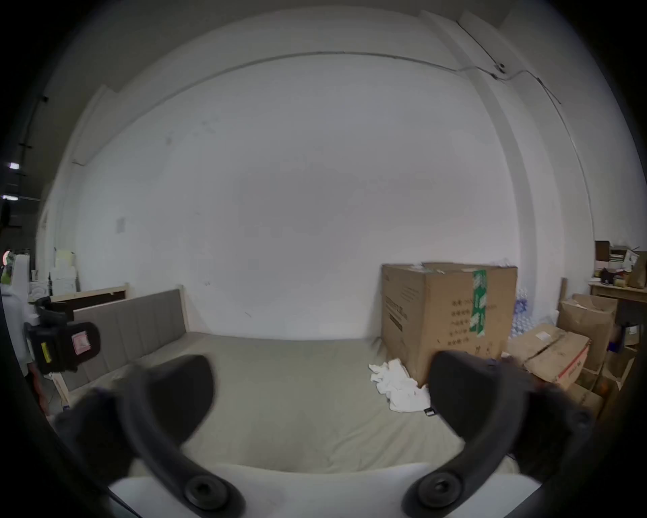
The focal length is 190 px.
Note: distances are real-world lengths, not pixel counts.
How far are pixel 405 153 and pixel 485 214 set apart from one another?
2.692ft

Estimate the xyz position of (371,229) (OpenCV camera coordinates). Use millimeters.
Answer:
(310, -195, 1221)

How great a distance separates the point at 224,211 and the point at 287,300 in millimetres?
787

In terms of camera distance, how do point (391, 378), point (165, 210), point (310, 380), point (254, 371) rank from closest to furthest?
point (391, 378)
point (310, 380)
point (254, 371)
point (165, 210)

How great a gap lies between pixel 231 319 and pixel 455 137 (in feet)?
7.661

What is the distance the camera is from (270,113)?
123.9 cm

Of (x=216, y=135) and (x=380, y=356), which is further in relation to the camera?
(x=216, y=135)

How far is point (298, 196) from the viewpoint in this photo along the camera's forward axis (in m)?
1.237

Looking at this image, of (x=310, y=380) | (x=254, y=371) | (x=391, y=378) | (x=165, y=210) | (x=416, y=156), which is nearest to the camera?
(x=391, y=378)

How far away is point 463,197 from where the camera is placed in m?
1.171

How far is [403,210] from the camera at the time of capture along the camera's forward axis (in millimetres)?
1208

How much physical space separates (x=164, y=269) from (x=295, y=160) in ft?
4.644

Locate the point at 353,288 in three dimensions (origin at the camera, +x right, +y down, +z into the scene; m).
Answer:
(0.193, 0.189, 1.232)

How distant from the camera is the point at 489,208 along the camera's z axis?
1.147 meters

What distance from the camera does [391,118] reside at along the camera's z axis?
1.189 m

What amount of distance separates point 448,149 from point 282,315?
1810 mm

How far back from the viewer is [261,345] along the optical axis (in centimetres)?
112.4

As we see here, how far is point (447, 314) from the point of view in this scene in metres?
0.599

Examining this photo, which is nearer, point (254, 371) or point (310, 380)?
point (310, 380)

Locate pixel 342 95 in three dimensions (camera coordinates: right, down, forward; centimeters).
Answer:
(15.8, -135.3, 120.4)

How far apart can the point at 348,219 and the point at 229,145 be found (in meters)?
1.134

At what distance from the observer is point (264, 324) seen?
125.6 cm

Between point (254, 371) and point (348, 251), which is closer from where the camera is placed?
point (254, 371)
